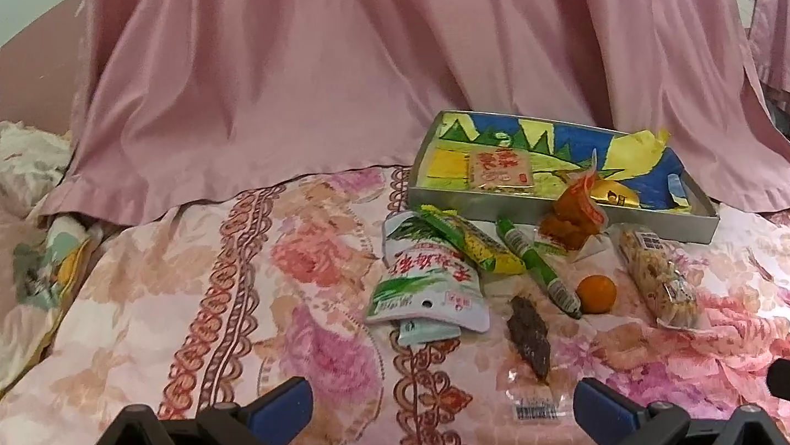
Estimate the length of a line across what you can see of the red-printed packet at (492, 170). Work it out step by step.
Actual span ≈ 7.5 cm
Edge pixels: (468, 170), (531, 170)
Apparent span = 531 − 468 = 63 px
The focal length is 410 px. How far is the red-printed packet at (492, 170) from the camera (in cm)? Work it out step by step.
Distance = focal length × actual span ÷ apparent span = 410 × 7.5 ÷ 63 = 48.8 cm
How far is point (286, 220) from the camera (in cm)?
39.4
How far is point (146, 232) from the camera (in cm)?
36.1
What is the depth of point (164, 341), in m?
0.260
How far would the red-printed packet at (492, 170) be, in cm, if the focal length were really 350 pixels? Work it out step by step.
Distance = focal length × actual span ÷ apparent span = 350 × 7.5 ÷ 63 = 41.7 cm
